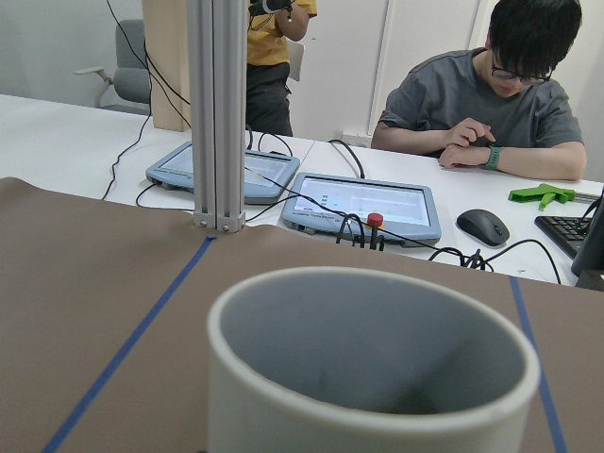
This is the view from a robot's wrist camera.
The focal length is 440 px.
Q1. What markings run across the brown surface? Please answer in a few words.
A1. Straight blue lines

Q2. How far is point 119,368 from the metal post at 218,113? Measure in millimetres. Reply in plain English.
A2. Straight line: 300 mm.

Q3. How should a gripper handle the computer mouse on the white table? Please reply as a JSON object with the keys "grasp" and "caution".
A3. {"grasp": "Hold it gently by its two sides.", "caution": "Avoid pressing the buttons or snagging nearby cables."}

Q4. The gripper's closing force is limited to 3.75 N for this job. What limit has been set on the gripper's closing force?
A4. The gripper's closing force is limited to 3.75 N.

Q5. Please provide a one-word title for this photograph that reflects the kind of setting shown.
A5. Workspace

